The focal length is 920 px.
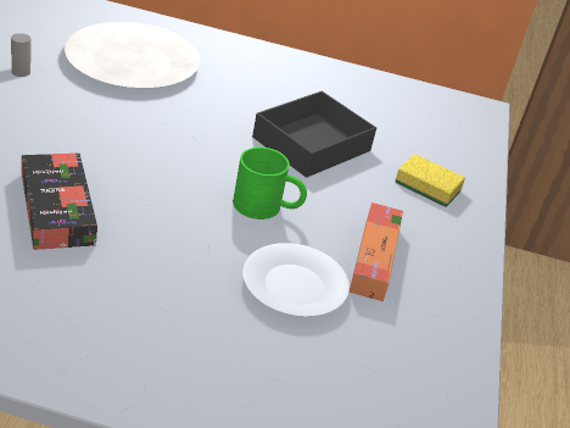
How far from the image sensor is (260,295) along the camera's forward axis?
1210 mm

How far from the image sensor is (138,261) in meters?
1.242

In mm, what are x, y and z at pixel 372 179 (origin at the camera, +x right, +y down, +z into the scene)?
(142, -56, 1496)

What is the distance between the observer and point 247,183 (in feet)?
4.362

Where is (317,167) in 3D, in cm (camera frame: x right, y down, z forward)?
(5.2, -7.4, 147.4)

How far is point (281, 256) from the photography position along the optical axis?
128.7 cm

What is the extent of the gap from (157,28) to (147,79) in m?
0.171

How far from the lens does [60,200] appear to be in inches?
49.57

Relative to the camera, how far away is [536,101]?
2539 millimetres

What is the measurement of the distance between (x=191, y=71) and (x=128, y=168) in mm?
306

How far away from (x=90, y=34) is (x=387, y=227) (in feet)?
2.332

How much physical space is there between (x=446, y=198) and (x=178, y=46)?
1.951 ft

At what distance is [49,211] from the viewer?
1.237 metres

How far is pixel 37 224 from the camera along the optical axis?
3.972ft

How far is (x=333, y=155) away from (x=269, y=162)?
5.78 inches

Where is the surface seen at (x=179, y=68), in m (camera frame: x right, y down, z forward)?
(-0.191, -0.263, 1.654)

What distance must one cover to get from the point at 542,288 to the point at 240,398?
1.802 meters

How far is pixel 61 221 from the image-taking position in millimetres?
1225
